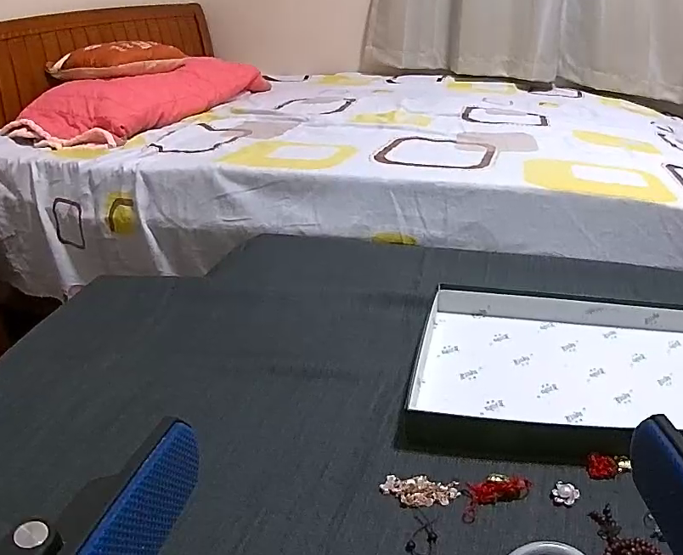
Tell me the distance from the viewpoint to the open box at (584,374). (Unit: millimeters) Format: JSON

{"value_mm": 460}

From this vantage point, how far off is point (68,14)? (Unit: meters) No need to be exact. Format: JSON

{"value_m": 1.47}

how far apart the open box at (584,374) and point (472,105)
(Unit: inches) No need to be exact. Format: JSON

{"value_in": 46}

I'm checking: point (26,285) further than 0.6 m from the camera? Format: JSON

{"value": true}

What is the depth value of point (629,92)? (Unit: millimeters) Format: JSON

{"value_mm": 1723}

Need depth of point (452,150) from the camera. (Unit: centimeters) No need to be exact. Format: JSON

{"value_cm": 97}

